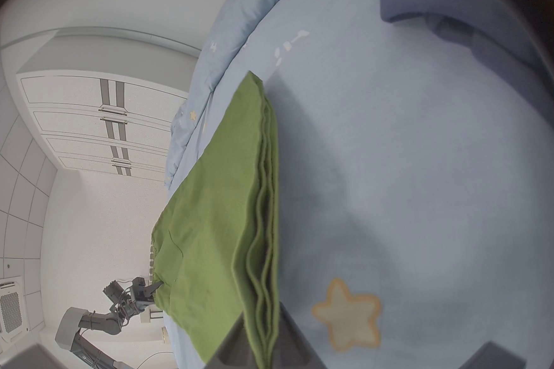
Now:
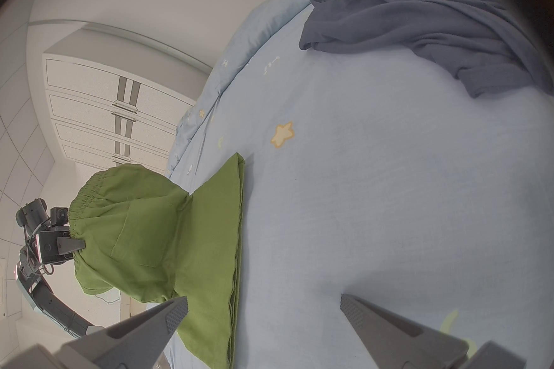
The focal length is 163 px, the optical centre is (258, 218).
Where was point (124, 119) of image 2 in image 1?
[115, 123]
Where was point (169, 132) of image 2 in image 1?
[165, 130]
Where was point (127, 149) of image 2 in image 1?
[125, 152]
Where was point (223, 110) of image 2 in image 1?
[216, 121]
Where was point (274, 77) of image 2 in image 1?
[305, 78]
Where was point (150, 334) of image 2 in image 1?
on the gripper
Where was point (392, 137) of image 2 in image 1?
out of view
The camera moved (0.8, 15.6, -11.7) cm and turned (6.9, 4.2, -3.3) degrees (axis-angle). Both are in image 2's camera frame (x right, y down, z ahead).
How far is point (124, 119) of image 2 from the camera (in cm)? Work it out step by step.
Match in image 1: (115, 123)
Lens distortion: too large to triangulate
Depth by eye ~ 106.3 cm
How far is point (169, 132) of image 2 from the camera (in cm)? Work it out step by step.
Match in image 1: (165, 130)
Lens distortion: too large to triangulate
Depth by eye ~ 130.5 cm
